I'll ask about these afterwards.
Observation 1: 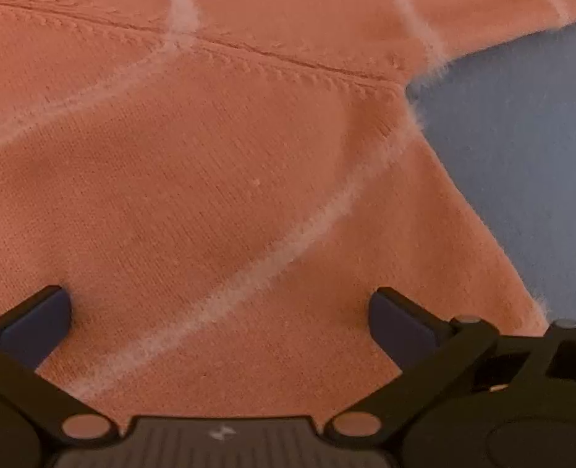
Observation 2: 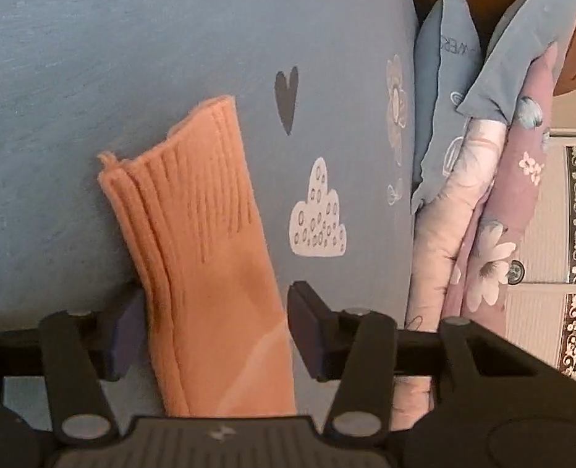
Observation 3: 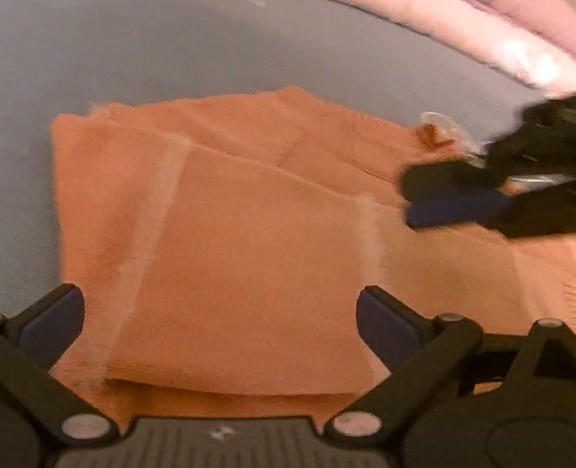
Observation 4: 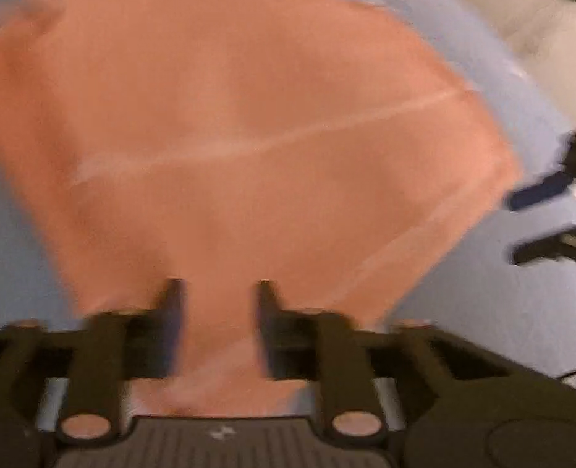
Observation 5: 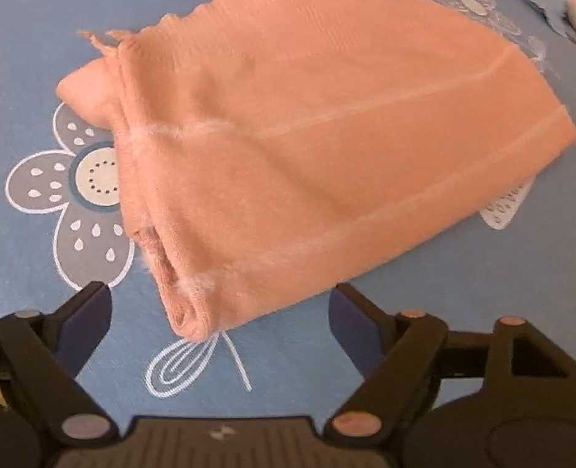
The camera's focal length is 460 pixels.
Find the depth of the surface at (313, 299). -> about 0.271m
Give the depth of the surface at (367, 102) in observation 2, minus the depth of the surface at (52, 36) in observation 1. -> 0.235m
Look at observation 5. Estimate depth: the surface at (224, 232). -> about 0.254m
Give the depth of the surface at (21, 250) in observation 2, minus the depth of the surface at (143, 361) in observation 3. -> -0.067m
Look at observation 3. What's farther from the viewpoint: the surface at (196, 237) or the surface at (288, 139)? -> the surface at (288, 139)
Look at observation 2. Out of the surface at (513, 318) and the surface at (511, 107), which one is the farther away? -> the surface at (513, 318)
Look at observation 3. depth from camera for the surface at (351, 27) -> about 0.590m
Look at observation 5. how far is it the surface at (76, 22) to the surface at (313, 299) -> about 0.293m
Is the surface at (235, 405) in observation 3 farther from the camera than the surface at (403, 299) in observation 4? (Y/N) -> N
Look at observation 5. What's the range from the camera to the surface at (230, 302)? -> about 0.241m
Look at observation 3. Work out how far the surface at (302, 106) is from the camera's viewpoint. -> about 0.337m
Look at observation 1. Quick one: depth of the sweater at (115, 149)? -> about 0.148m
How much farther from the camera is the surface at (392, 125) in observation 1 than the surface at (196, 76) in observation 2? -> 0.025m
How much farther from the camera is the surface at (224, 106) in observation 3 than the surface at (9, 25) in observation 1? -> 0.148m
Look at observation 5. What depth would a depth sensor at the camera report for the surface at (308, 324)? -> about 0.264m
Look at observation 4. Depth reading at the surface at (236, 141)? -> about 0.248m
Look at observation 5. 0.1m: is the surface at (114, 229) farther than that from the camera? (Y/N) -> Y
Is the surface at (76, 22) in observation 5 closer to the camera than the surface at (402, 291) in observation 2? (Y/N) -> Y
